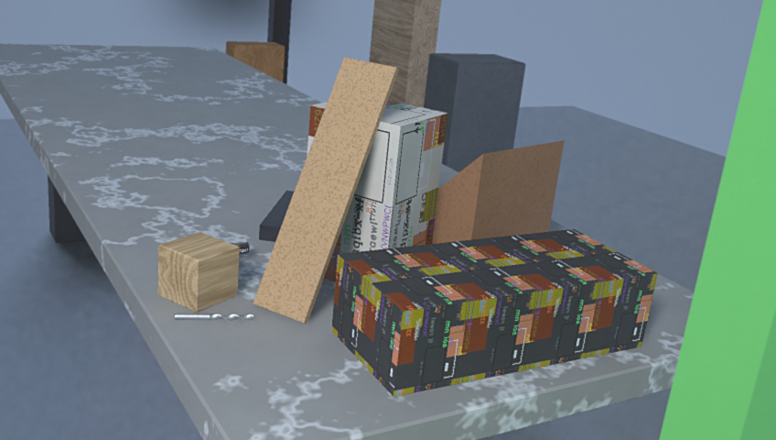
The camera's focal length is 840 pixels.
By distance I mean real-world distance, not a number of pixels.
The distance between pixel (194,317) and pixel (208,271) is 3.9 cm.
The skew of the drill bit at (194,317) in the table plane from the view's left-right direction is 10°.
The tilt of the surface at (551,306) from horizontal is 90°.
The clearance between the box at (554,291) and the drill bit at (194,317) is 6.5 cm.
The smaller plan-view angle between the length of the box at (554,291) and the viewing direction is 60°.
